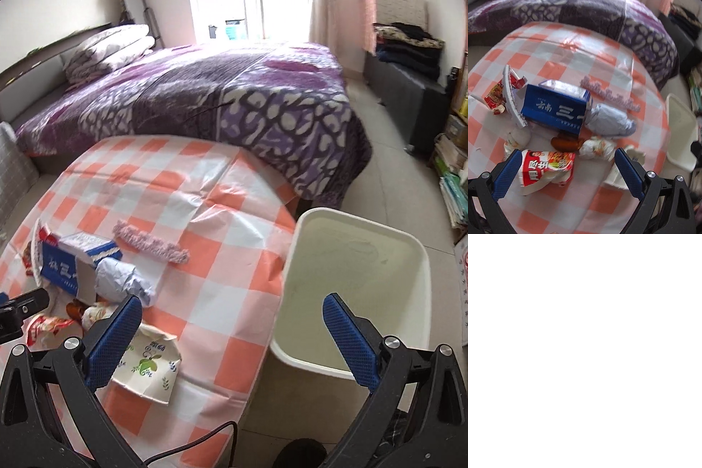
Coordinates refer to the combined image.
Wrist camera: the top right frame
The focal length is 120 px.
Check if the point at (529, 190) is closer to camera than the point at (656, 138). Yes
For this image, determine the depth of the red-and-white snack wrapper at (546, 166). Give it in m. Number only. 0.14
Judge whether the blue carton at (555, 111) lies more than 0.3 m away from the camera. No
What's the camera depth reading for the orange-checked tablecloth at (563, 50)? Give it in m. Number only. 0.27
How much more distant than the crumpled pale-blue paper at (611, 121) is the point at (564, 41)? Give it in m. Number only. 0.09
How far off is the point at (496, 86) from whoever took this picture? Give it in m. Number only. 0.17
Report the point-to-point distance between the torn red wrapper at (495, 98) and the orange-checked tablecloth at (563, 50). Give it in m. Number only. 0.21
